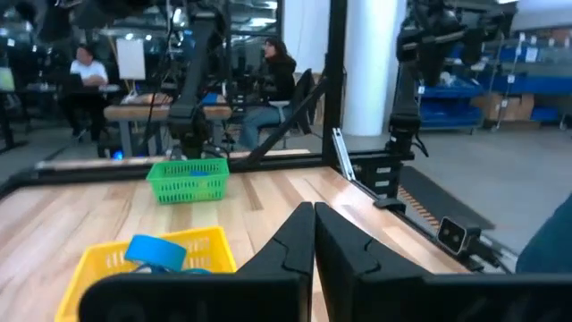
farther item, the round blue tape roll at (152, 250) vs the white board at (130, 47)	the white board
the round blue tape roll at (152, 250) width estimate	2.6 centimeters
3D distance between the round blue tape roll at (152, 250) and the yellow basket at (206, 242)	8.5 centimeters
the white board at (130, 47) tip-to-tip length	24.8 centimeters
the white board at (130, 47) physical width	16.4 centimeters
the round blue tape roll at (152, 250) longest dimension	5.7 centimeters
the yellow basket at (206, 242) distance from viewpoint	37.2 centimeters
